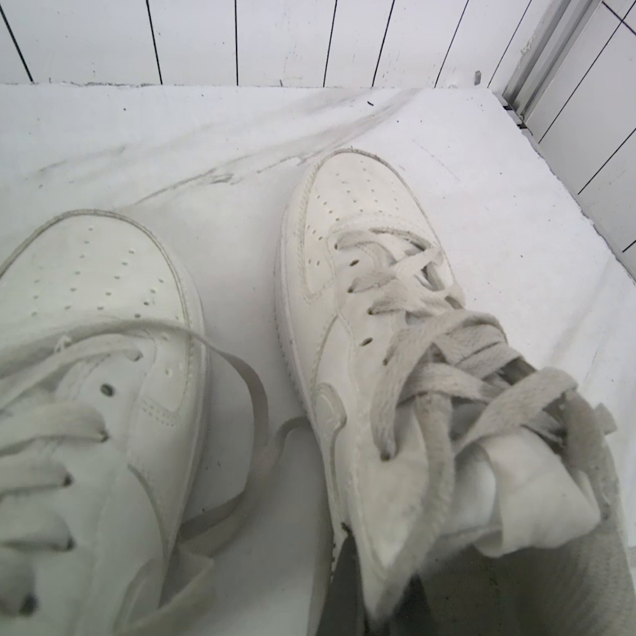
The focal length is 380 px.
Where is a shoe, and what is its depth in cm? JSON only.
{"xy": [474, 486], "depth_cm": 7.4}
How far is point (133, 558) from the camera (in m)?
0.102
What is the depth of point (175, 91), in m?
0.264
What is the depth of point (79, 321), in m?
0.124
